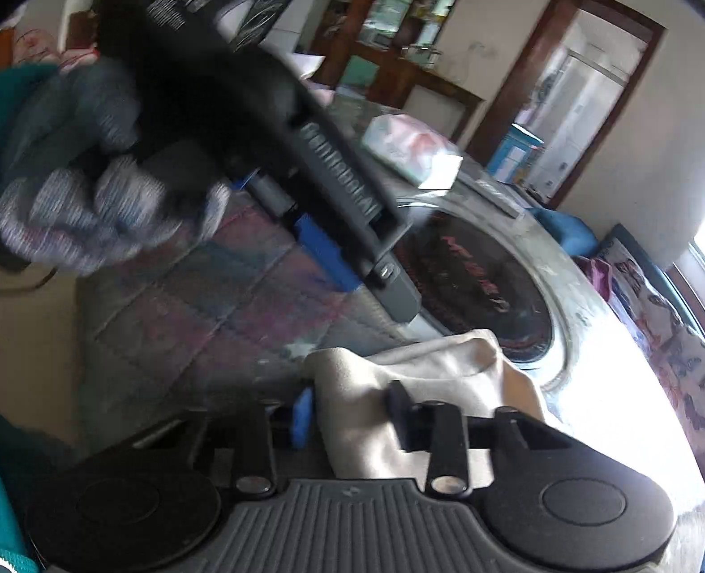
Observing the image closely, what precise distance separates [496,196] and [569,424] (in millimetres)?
403

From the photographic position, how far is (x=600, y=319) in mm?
405

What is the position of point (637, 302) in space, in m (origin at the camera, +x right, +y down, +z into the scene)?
(1.394, 0.049, 1.192)

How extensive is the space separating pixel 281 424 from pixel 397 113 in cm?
83.3

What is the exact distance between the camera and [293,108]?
0.075 metres

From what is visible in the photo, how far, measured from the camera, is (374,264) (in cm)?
10.8

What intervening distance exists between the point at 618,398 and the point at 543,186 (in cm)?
435.8

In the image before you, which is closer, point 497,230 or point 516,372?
point 516,372

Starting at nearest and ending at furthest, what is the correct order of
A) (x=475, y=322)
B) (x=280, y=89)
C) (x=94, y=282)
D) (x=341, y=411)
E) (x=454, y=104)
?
(x=280, y=89)
(x=341, y=411)
(x=94, y=282)
(x=475, y=322)
(x=454, y=104)

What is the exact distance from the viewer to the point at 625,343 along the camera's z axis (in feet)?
1.294

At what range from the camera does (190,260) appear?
0.205m

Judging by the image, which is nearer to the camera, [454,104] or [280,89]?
[280,89]

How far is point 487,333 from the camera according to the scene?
223mm

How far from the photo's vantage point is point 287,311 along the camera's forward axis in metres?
0.205

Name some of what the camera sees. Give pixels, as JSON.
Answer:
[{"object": "cream garment", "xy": [409, 378]}]

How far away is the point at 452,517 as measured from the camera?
44 millimetres

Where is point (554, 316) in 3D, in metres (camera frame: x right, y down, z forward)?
(0.239, 0.031, 0.343)

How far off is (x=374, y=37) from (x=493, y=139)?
306.4cm
